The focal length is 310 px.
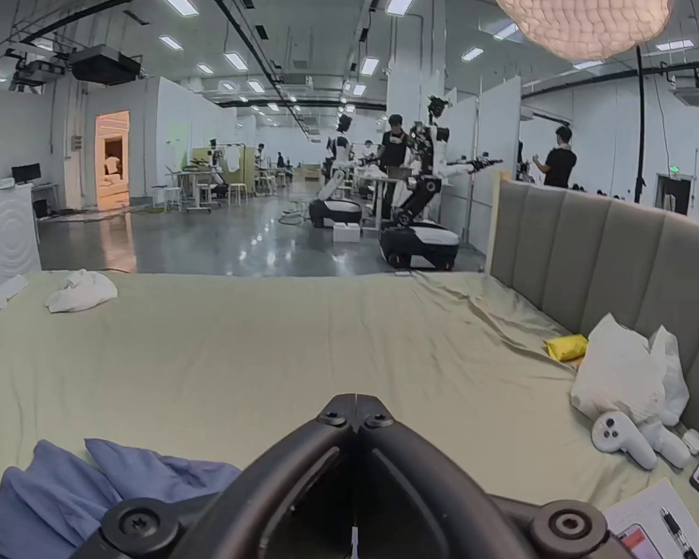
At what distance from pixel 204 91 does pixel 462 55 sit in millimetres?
6111

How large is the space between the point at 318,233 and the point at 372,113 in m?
4.097

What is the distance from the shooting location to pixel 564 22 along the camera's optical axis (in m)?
0.680

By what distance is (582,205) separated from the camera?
24.17 inches

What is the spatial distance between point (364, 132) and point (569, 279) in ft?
21.979

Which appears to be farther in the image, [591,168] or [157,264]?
[591,168]

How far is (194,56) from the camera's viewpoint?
549.6 cm

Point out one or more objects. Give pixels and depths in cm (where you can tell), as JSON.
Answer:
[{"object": "shirt", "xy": [59, 506]}, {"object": "white bag", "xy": [624, 376], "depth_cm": 37.0}]

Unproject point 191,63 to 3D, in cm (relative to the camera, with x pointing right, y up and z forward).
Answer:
(-386.6, 508.6, 565.8)

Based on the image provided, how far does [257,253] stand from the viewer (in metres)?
3.119

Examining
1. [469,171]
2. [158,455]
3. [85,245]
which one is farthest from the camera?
[85,245]

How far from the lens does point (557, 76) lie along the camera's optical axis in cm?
510.5

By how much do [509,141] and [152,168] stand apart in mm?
6769

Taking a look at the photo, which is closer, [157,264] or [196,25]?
[157,264]

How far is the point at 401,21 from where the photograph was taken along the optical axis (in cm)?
458.1

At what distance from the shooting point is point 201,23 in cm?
451.2

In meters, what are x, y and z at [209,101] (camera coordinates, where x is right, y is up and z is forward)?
(-3.463, 4.279, 6.288)

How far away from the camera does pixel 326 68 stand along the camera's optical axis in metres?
6.643
